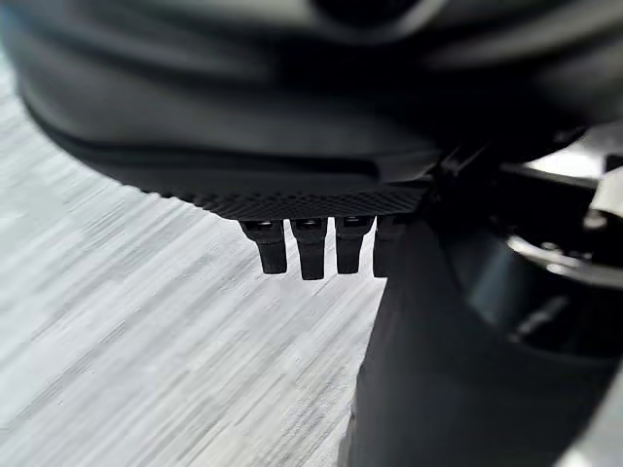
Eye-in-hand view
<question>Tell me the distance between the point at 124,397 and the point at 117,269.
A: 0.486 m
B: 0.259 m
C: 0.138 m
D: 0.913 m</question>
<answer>B: 0.259 m</answer>
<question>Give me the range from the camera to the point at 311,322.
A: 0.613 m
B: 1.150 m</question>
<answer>A: 0.613 m</answer>
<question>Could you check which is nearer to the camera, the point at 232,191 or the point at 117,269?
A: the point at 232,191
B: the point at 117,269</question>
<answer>A: the point at 232,191</answer>
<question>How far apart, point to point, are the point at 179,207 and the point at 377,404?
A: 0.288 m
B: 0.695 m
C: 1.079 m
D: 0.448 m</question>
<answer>B: 0.695 m</answer>
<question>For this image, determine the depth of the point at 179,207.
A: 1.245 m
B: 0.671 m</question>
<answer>B: 0.671 m</answer>
